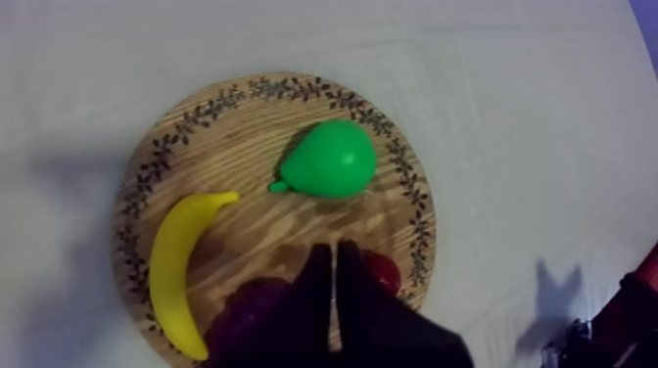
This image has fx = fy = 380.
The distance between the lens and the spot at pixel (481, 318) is 43 centimeters.
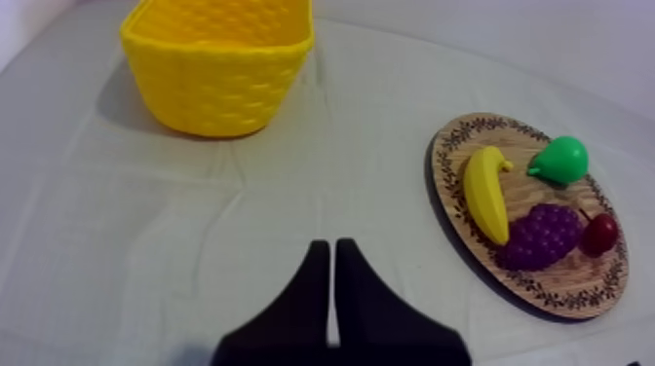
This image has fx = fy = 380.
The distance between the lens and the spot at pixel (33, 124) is 35 centimeters.
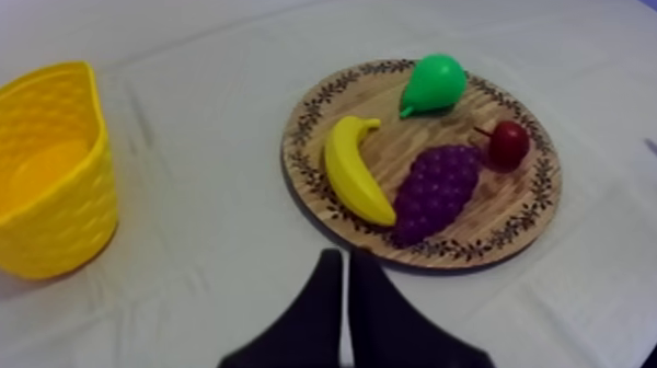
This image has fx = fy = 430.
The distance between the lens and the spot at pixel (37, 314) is 34 centimeters.
